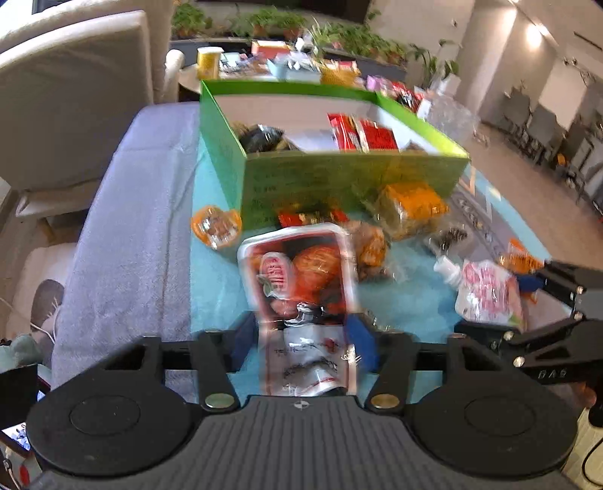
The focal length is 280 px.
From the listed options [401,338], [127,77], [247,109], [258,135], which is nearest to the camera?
[401,338]

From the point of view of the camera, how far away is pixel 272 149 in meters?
0.284

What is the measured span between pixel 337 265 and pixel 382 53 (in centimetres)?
296.5

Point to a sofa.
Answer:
(75, 94)

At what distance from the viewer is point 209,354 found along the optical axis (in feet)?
0.268

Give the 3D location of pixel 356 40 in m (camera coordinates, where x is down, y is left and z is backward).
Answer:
(-2.018, -0.537, -2.088)

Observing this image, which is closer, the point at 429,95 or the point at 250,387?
the point at 250,387

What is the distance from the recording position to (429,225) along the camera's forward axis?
0.840 ft

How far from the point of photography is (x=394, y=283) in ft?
0.714

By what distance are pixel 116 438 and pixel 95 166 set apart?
850 mm

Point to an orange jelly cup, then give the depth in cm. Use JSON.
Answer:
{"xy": [215, 226], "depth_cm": 20.5}

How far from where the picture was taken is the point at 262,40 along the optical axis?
1.895 metres

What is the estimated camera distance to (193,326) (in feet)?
0.530

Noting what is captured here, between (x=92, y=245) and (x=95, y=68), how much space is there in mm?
430

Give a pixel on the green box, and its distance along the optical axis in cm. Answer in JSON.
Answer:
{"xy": [339, 177], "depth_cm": 22.3}

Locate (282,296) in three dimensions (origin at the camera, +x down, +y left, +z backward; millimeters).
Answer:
(25, 10, -158)

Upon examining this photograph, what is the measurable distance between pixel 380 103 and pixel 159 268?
0.405m

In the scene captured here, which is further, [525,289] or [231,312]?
[525,289]

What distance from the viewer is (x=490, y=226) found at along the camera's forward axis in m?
0.319

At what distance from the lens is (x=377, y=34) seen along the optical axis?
215.4 centimetres

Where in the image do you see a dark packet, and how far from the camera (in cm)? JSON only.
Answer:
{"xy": [260, 138], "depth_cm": 28.5}
